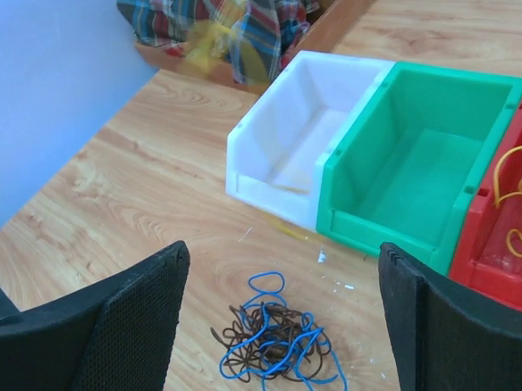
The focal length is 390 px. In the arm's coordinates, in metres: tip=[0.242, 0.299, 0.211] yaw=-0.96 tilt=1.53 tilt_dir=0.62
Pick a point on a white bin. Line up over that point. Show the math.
White bin: pixel (282, 140)
Where the gripper would land: (370, 377)
Offset right in the picture ≈ -0.068 m
Offset up in the picture ≈ 0.259 m
Picture right, in the arm's axes = (cos(yaw), sin(yaw)) = (cos(-0.96), sin(-0.96)) = (0.574, -0.819)
Picture up, in the arm's axes = (-sin(yaw), cos(yaw)) = (0.819, 0.574)
Move = offset right × picture right + offset up × picture up = -0.068 × (0.574, -0.819) + 0.259 × (0.819, 0.574) = (0.173, 0.204) m
Goal = tip + move = (0.242, 0.299) + (0.173, 0.204) = (0.415, 0.503) m
Distance to move = √(0.173² + 0.204²) = 0.267 m
Already lined up (within 0.02 m)? 0.267 ≥ 0.02, so no
